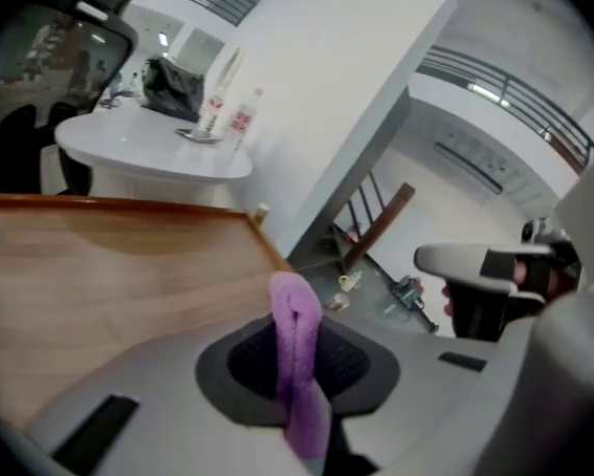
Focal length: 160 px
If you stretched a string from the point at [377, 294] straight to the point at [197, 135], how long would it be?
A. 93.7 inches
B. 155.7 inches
A
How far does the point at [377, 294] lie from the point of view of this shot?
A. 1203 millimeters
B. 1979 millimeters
B
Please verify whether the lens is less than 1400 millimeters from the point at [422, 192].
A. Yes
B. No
B
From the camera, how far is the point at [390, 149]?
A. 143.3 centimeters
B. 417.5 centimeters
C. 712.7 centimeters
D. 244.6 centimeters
D
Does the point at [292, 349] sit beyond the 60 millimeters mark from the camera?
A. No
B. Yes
B
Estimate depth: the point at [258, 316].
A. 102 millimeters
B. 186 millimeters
B
